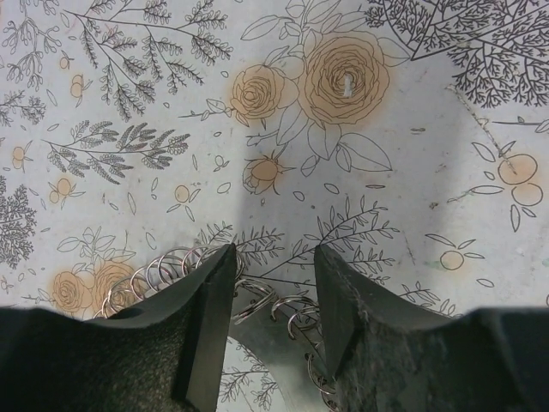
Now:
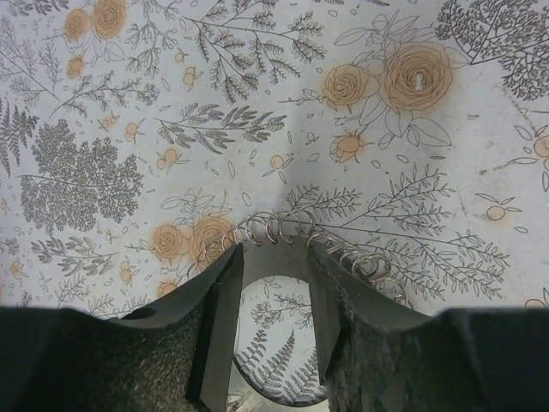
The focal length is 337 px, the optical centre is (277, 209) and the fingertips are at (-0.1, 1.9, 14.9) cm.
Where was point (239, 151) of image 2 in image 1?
[139, 180]
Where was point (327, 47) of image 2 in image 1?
[232, 43]
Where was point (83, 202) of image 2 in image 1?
out of view
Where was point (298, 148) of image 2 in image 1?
[206, 177]
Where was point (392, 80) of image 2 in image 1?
[314, 84]
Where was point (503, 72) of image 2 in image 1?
[454, 69]
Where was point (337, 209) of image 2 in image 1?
[255, 255]
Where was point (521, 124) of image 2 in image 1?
[481, 139]
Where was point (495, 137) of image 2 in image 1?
[447, 158]
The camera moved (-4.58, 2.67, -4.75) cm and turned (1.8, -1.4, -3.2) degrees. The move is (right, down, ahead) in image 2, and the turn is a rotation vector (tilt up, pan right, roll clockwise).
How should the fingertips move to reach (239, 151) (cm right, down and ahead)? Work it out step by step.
In image 1: (139, 180)
Lens distortion: small
Corrected for the turn = (139, 180) rotated by (-1.8, 1.4, 3.2) degrees = (150, 184)
Disparity in x = 150 - 239 = -89 px
Pixels from centre = 150 - 277 = -127 px
Depth = (focal length × move right - pixels from centre × move ahead) / disparity = (337 × (-4.58) - (-127) × (-4.75)) / (-89) = (-1543.46 - 603.25) / (-89) = -2146.71 / (-89) = 24.1 cm
Right of the camera = (x - centre x) × depth / focal length = (239 - 277) × 24.1 / 337 = -2.7 cm
Down from the camera = (y - centre y) × depth / focal length = (151 - 209) × 24.1 / 337 = -4.1 cm
Offset = (right, down, depth) - fingertips = (-2.7, -4.1, 24.1) - (-0.1, 1.9, 14.9) = (-2.6, -6.0, 9.2) cm
Between the fingers? no
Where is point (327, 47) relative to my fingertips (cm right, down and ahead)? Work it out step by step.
In image 1: (232, 43)
Lens distortion: small
Corrected for the turn = (232, 43) rotated by (-1.8, 1.4, 3.2) degrees = (250, 54)
Disparity in x = 250 - 327 = -77 px
Pixels from centre = 250 - 277 = -27 px
Depth = (focal length × move right - pixels from centre × move ahead) / disparity = (337 × (-4.58) - (-27) × (-4.75)) / (-77) = (-1543.46 - 128.25) / (-77) = -1671.71 / (-77) = 21.7 cm
Right of the camera = (x - centre x) × depth / focal length = (327 - 277) × 21.7 / 337 = 3.2 cm
Down from the camera = (y - centre y) × depth / focal length = (47 - 209) × 21.7 / 337 = -10.4 cm
Offset = (right, down, depth) - fingertips = (3.2, -10.4, 21.7) - (-0.1, 1.9, 14.9) = (3.3, -12.3, 6.8) cm
Between the fingers? no
